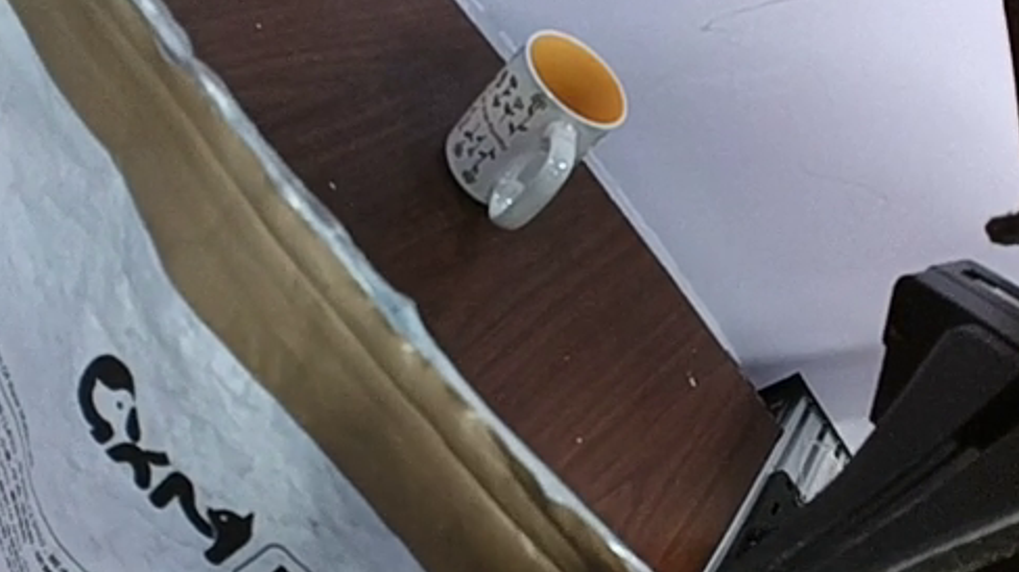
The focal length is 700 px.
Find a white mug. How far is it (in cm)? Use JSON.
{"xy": [527, 138], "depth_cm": 46.8}
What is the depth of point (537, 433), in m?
0.476
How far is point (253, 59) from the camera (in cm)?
45.6
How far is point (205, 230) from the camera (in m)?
0.090
